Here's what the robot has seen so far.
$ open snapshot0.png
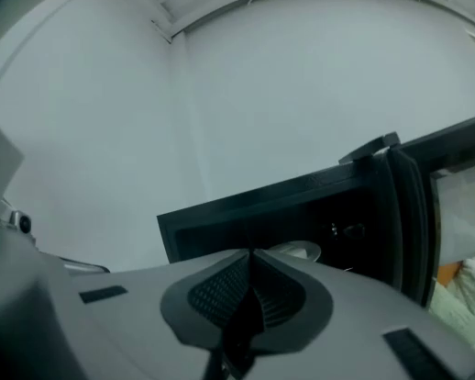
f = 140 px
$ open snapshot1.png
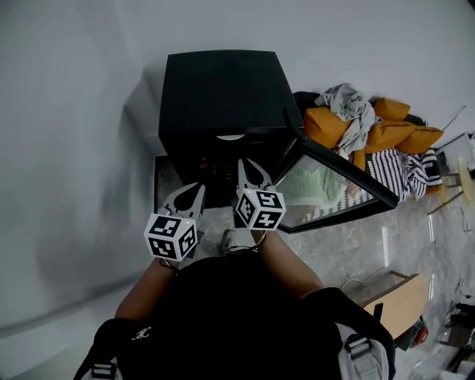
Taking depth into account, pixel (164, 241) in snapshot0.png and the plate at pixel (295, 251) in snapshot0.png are 26.4 cm apart.
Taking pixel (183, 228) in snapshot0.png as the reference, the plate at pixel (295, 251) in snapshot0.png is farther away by 3.9 cm.
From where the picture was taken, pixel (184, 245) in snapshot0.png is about 24.9 cm away.
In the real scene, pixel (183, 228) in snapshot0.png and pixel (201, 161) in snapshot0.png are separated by 59.3 cm, point to point.
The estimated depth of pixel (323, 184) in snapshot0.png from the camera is 14.8 cm.
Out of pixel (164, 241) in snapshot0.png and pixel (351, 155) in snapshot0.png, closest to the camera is pixel (351, 155) in snapshot0.png.
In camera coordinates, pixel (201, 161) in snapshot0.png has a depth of 76.5 cm.
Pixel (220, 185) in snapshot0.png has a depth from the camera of 72.5 cm.
